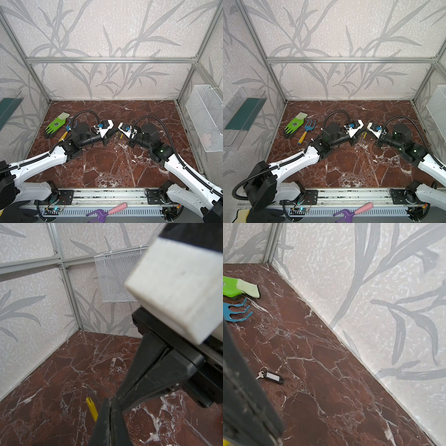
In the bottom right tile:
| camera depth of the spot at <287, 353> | 20.2 inches |
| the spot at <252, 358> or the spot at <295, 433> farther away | the spot at <252, 358> |
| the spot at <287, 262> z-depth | 31.7 inches |
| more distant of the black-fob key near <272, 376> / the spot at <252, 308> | the spot at <252, 308> |
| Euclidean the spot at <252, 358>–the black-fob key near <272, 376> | 2.4 inches |
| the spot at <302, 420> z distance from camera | 16.0 inches |
